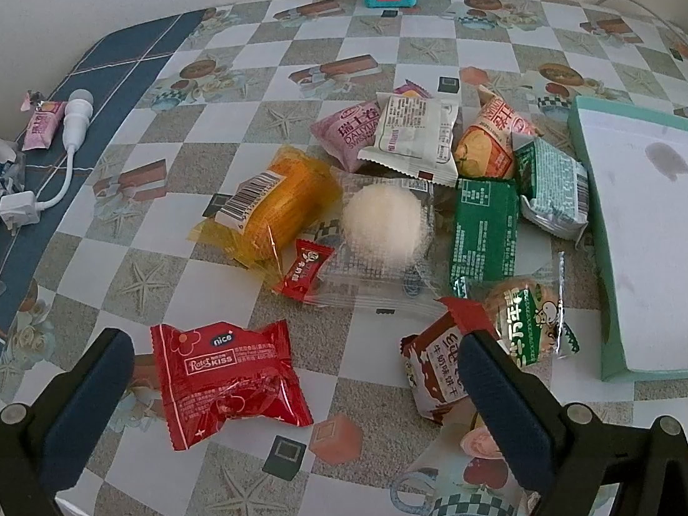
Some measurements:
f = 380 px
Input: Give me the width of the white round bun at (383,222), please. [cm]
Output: roughly 5.4 centimeters
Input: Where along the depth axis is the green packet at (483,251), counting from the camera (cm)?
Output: roughly 21.0 centimeters
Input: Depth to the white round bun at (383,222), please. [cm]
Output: roughly 22.4 centimeters
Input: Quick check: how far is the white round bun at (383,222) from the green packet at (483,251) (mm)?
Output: roughly 65 millimeters
